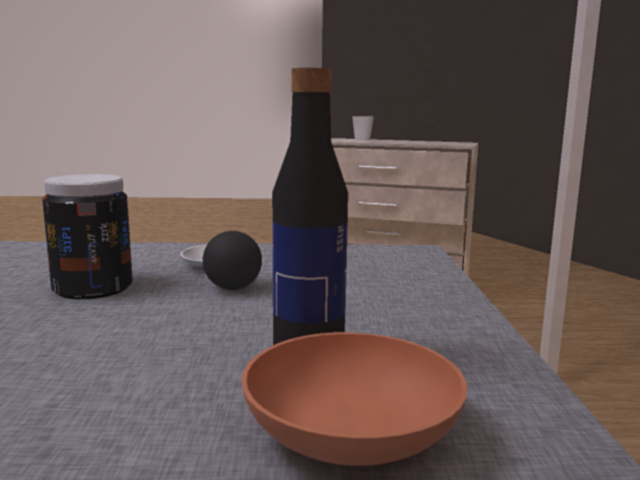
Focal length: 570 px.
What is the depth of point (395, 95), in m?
4.49
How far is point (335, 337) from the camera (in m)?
0.43
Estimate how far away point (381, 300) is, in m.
0.62
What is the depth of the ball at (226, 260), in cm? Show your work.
Actual size: about 6.4 cm
Edge pixels: (202, 260), (261, 260)
Size in pixels = 261 - 202 = 59 px
Depth = focal length * actual size / size in pixels = 570 * 6.4 / 59 = 61.8 cm
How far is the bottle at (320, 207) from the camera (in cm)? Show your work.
Actual size: about 5.7 cm
Edge pixels: (272, 207), (347, 207)
Size in pixels = 347 - 272 = 75 px
Depth = focal length * actual size / size in pixels = 570 * 5.7 / 75 = 43.3 cm
